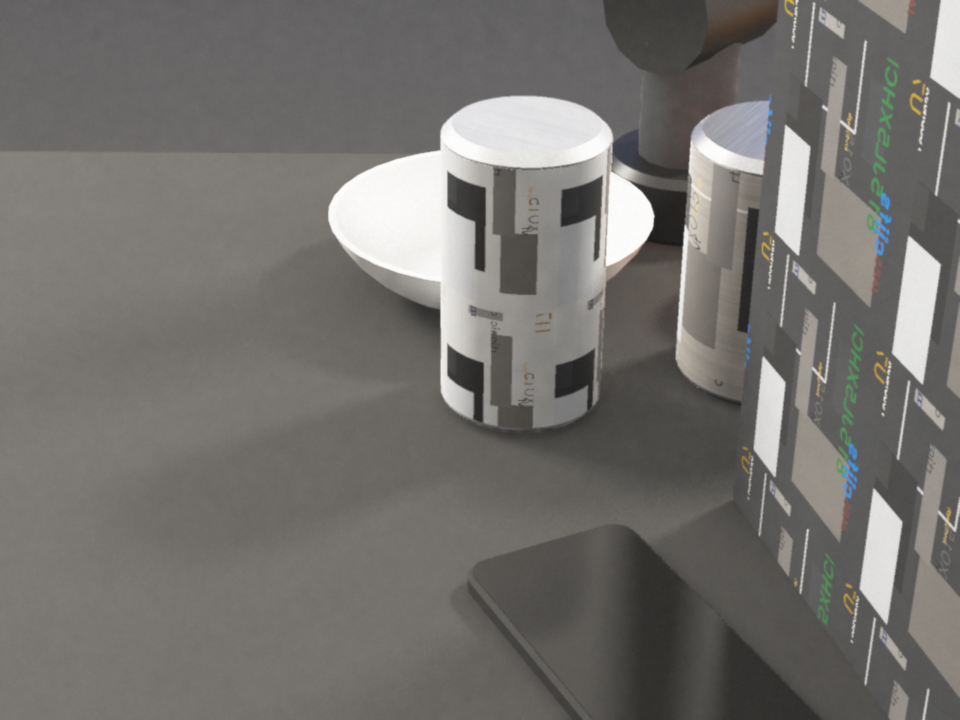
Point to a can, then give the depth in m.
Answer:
(523, 261), 0.692 m

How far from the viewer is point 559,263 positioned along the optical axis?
695 mm

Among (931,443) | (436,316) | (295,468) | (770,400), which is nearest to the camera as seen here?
(931,443)

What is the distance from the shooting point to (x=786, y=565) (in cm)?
65.1

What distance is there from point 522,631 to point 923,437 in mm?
153

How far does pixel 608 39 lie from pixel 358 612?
2637mm

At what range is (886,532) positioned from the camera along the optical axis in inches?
22.40

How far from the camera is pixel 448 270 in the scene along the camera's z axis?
2.346 feet

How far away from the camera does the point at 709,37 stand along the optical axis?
32.64 inches

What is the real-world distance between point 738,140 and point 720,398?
10.9 cm

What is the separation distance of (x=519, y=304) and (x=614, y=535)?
0.10m

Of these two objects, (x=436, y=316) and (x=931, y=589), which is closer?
(x=931, y=589)

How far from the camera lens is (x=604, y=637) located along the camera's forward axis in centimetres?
60.7

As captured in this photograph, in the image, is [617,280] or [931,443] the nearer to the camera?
[931,443]

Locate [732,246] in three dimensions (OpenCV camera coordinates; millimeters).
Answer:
(100, -45, 719)

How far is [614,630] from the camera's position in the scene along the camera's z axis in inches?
24.02

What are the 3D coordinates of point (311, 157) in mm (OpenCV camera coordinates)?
(-91, -109, 978)

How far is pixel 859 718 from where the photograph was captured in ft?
1.92
